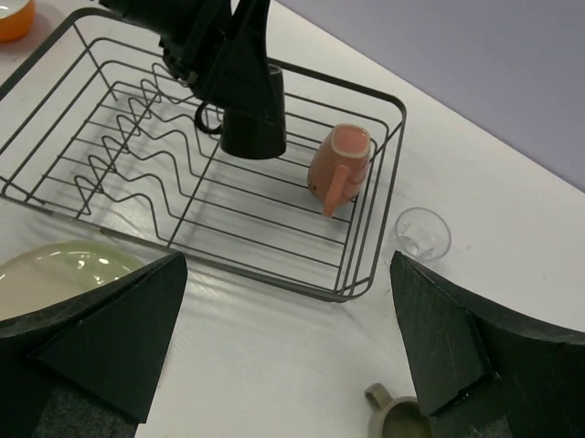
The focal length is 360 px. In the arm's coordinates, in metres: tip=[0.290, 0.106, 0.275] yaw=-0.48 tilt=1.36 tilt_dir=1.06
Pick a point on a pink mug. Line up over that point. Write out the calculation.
Pink mug: pixel (340, 164)
Going straight down, the gripper lands at: (266, 348)
Offset right in the image: about 0.066 m
Offset up in the image: about 0.172 m
Image right, in the arm's axes = (cos(yaw), sin(yaw)) = (cos(-0.48), sin(-0.48)) = (0.887, -0.462)
Image up, in the arm's axes = (-sin(yaw), cos(yaw)) = (0.462, 0.887)
Move = offset right * image right + offset up * image up = 0.066 * (0.887, -0.462) + 0.172 * (0.462, 0.887) = (0.138, 0.122) m
Goal = tip + move = (0.290, 0.106) + (0.138, 0.122) = (0.428, 0.228) m
Distance to move = sqrt(0.138^2 + 0.122^2) = 0.184 m
Lined up before the move (within 0.02 m)? 0.184 >= 0.02, so no
